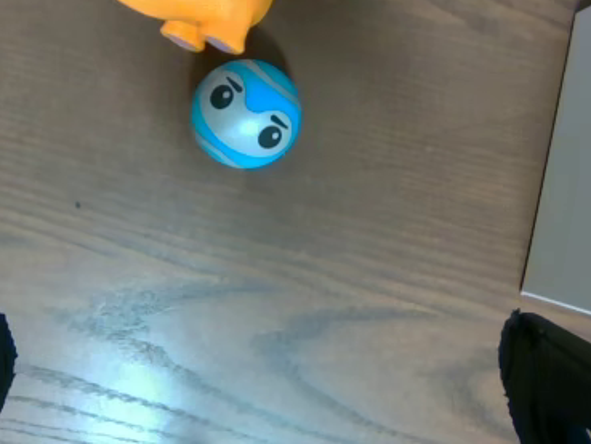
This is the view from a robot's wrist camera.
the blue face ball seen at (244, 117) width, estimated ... 5.5 centimetres
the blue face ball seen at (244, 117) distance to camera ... 25.4 centimetres
